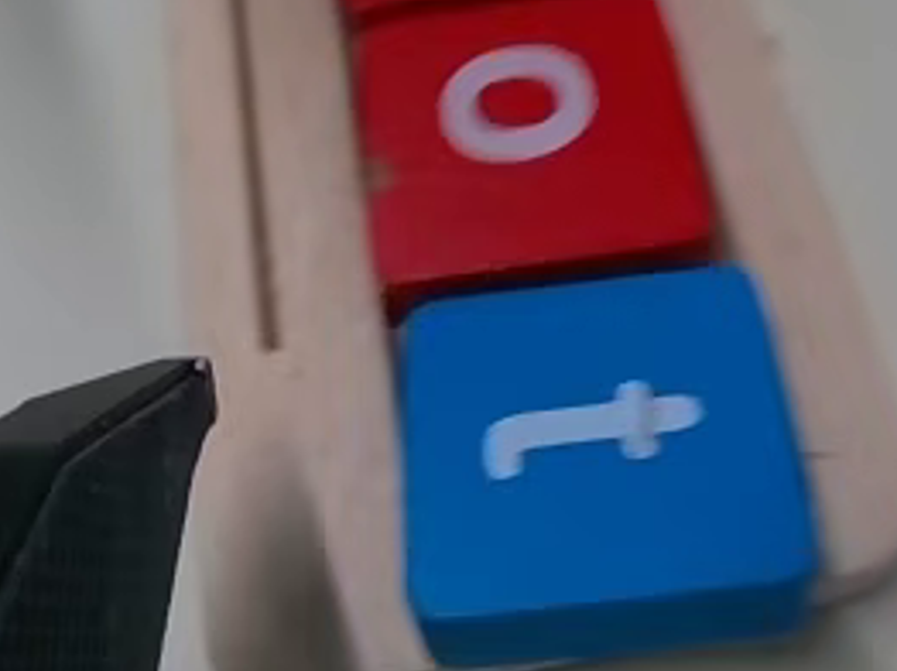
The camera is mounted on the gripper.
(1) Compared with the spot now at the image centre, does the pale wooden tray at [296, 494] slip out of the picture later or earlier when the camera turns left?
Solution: Later.
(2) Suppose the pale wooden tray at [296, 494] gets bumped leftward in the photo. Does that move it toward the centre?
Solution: No.
